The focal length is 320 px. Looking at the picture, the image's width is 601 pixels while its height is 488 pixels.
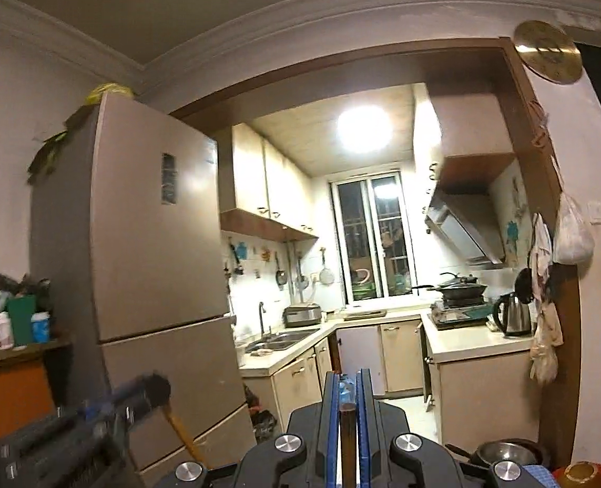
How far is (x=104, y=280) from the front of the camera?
2.321ft

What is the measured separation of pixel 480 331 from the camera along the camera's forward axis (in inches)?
58.97

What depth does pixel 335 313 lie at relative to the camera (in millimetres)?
3256

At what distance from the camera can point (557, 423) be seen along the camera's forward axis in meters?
0.899

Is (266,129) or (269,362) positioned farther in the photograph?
(266,129)

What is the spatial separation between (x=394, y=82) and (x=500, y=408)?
1.641m

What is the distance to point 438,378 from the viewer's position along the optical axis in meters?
1.272

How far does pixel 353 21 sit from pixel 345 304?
274.3cm

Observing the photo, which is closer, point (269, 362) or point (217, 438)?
point (217, 438)

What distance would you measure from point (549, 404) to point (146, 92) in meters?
2.667

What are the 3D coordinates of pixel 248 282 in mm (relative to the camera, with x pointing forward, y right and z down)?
(2651, -433, 311)

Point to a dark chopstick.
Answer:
(348,473)

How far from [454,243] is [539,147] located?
1547mm

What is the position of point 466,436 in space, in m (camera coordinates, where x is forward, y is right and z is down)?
(1.176, 0.769, 0.892)

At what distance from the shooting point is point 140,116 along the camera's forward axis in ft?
2.890

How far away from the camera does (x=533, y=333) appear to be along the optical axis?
3.869ft

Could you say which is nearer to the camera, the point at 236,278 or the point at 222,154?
the point at 222,154

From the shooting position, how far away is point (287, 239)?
3.319 metres
